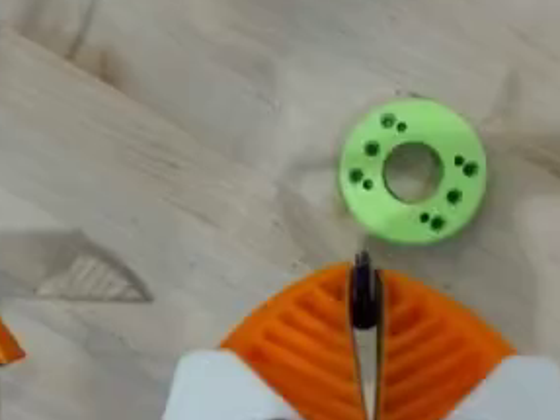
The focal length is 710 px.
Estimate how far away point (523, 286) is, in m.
0.453
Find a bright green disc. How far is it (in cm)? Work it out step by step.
Position in the image: (408, 120)
Endpoints: (413, 98), (413, 243)
Size in the image = 243 - 98 = 145 px
True size ≈ 8.6 cm
Depth = focal length × true size / size in the image = 710 × 8.6 / 145 = 42.1 cm
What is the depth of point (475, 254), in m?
0.452
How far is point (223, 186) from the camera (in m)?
0.450
